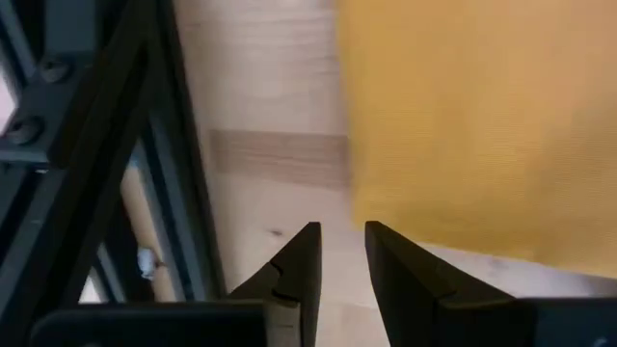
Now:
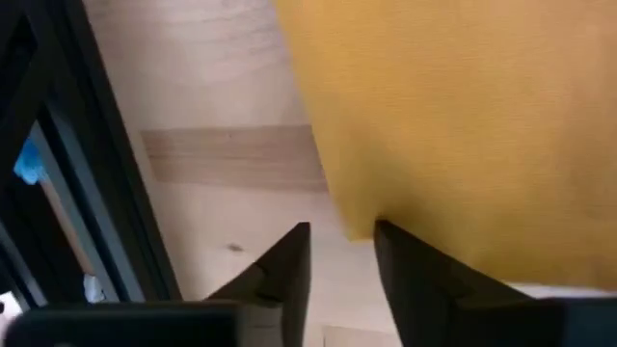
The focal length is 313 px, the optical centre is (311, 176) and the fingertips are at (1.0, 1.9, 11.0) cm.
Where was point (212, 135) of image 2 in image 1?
[269, 138]
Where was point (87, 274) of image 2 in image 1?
[141, 246]
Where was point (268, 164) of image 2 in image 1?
[312, 165]
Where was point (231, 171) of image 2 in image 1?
[281, 168]
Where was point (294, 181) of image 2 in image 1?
[329, 180]
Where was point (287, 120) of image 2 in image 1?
[334, 131]
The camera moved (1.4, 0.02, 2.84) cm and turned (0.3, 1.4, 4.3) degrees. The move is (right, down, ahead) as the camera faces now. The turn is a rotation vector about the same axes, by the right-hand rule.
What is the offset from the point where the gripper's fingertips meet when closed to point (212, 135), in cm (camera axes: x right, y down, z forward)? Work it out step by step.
Same point in image 1: (269, 138)
Lens distortion: small
Without the rotation = (269, 138) rotated by (-0.3, -1.4, -4.3) degrees = (259, 143)
Disparity in x = 259 - 212 = 47 px
Pixels from centre = 259 - 311 = -52 px
Depth = (focal length * move right - pixels from centre * move ahead) / disparity = (313 * 1.4 - (-52) * 2.84) / 47 = (438.2 - (-147.68)) / 47 = 585.88 / 47 = 12.5 cm
Right of the camera = (x - centre x) * depth / focal length = (212 - 311) * 12.5 / 313 = -4.0 cm
Down from the camera = (y - centre y) * depth / focal length = (135 - 176) * 12.5 / 313 = -1.6 cm
Offset = (right, down, depth) - fingertips = (-4.0, -1.6, 12.5) - (1.0, 1.9, 11.0) = (-5.0, -3.5, 1.5) cm
Would the fingertips close on that exact spot? no
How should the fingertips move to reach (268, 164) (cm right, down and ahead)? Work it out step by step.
Same point in image 1: (312, 165)
Lens distortion: small
Without the rotation = (312, 165) rotated by (-0.3, -1.4, -4.3) degrees = (304, 167)
Disparity in x = 304 - 268 = 36 px
Pixels from centre = 304 - 311 = -7 px
Depth = (focal length * move right - pixels from centre * move ahead) / disparity = (313 * 1.4 - (-7) * 2.84) / 36 = (438.2 - (-19.88)) / 36 = 458.08 / 36 = 12.7 cm
Right of the camera = (x - centre x) * depth / focal length = (268 - 311) * 12.7 / 313 = -1.7 cm
Down from the camera = (y - centre y) * depth / focal length = (164 - 176) * 12.7 / 313 = -0.5 cm
Offset = (right, down, depth) - fingertips = (-1.7, -0.5, 12.7) - (1.0, 1.9, 11.0) = (-2.7, -2.4, 1.7) cm
Would the fingertips close on that exact spot? no
